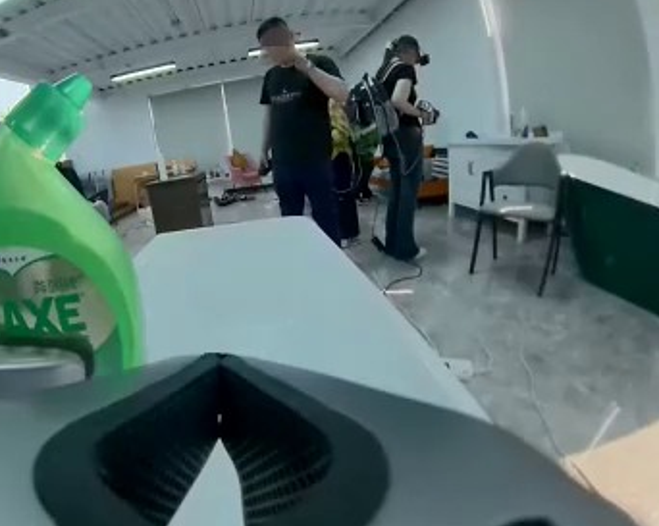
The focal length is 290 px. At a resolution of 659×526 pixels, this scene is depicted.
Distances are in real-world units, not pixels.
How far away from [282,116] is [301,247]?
3.050 ft

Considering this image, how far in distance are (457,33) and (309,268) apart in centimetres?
362.1

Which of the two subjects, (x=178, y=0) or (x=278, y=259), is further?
(x=178, y=0)

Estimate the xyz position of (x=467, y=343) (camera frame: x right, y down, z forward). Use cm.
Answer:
(66.4, 38.5, 144.0)

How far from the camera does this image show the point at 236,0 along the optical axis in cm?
265.9

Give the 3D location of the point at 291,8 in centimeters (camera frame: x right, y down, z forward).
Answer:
(-23.6, -359.3, 324.2)

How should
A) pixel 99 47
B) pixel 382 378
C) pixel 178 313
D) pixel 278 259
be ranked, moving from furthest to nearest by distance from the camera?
pixel 99 47 → pixel 278 259 → pixel 178 313 → pixel 382 378

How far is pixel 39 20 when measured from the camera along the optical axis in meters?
1.223

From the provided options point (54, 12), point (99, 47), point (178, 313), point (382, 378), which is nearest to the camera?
point (382, 378)

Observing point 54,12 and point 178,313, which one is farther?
point 54,12

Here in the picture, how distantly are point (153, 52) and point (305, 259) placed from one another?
4699 mm

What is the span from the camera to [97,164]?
3731 mm

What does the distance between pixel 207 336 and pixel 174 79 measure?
509.6 cm

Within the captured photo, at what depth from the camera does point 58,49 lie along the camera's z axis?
6.752 feet

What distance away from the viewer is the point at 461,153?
2.845m

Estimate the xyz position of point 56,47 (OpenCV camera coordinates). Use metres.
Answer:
(-3.461, -2.948, 2.003)

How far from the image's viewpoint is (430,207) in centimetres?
350.7

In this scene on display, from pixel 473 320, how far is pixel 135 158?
204.60 inches

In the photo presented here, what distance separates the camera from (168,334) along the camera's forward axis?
57.3 cm

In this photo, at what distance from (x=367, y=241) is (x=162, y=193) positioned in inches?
75.41

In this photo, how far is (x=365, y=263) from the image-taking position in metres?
2.299

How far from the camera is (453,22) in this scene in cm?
278.4

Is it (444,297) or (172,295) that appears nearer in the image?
(172,295)
